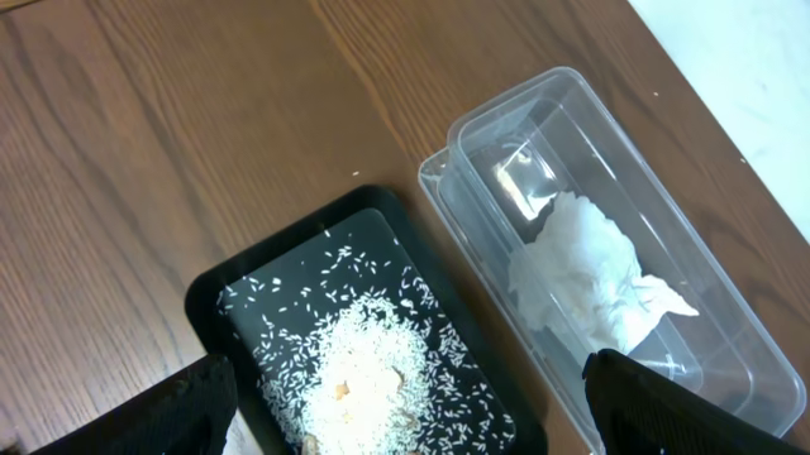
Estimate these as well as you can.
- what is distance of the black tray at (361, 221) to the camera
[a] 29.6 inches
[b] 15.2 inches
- [b] 15.2 inches
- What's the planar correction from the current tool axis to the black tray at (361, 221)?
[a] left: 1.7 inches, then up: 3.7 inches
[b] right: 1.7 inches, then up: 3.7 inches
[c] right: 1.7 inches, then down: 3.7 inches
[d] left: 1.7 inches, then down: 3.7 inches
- [d] left: 1.7 inches, then down: 3.7 inches
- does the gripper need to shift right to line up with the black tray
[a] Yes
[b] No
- [b] No
